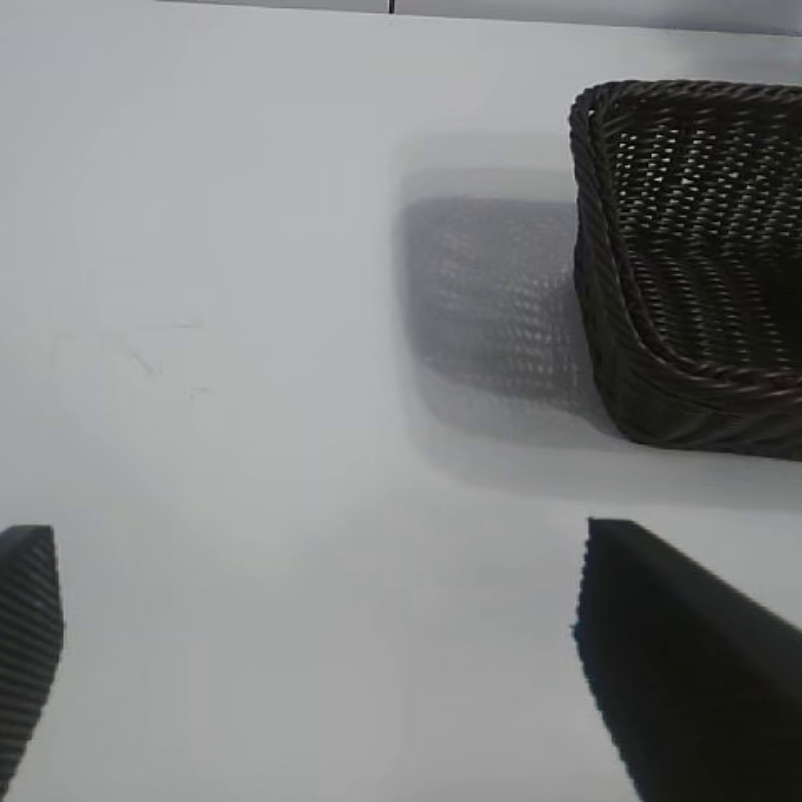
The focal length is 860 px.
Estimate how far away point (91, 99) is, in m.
0.582
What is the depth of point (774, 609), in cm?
37.8
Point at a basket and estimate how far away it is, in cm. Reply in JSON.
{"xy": [715, 184], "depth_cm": 48.4}
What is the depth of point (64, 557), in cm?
37.4
